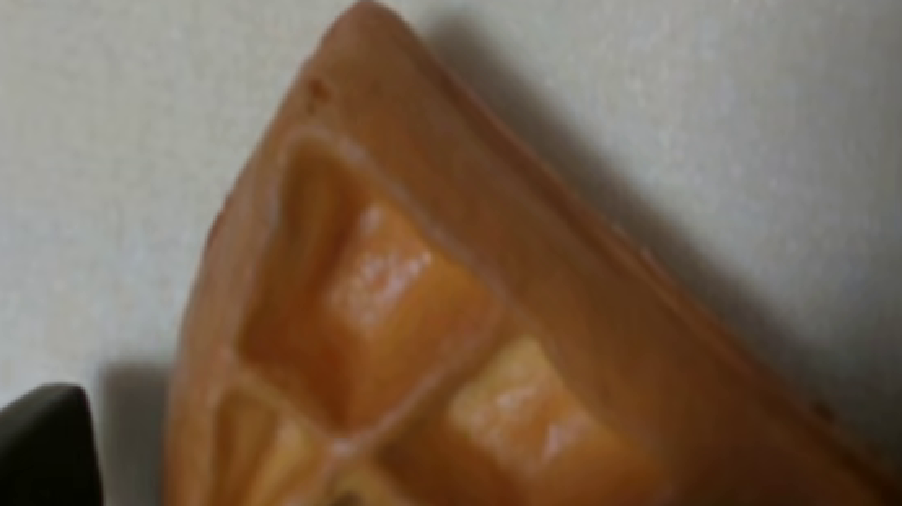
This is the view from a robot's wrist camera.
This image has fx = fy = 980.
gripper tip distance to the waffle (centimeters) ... 4
